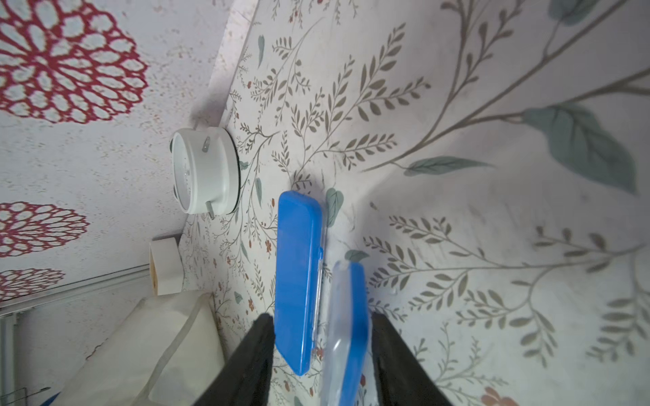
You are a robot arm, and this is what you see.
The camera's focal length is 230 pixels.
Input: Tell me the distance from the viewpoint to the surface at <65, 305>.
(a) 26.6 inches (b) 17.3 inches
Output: (a)
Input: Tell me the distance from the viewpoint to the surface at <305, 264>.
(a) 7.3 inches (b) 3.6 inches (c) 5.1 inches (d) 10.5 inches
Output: (a)
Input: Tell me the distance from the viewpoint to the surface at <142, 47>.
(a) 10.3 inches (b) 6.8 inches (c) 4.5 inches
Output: (a)
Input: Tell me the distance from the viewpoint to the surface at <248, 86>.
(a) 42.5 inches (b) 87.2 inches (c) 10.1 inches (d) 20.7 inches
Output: (c)
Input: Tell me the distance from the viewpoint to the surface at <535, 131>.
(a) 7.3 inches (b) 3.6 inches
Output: (b)
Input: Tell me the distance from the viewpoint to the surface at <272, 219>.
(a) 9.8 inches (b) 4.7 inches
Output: (a)
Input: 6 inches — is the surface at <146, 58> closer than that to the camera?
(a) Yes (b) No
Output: (b)
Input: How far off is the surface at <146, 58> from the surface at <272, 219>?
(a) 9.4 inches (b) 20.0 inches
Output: (a)
